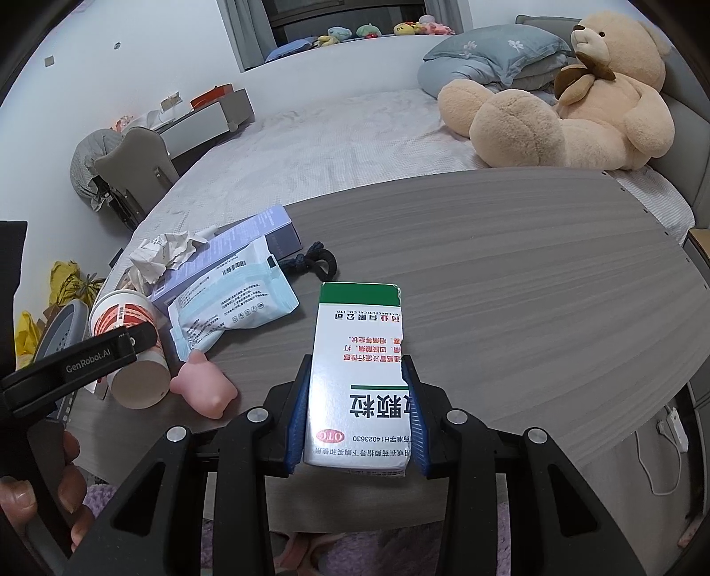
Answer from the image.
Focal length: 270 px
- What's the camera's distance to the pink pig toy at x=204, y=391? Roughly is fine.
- Around 138 mm.
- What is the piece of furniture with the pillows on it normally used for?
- Sleeping
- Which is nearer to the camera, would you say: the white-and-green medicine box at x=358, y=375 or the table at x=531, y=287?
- The white-and-green medicine box, by the look of it.
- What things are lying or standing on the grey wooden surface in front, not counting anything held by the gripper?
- Paper cup, pink toy, light blue packet, purple box, crumpled tissue, dark cord
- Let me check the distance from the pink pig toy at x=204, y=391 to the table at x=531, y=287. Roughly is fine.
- About 226 mm apart.
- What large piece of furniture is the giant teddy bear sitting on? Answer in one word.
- Bed
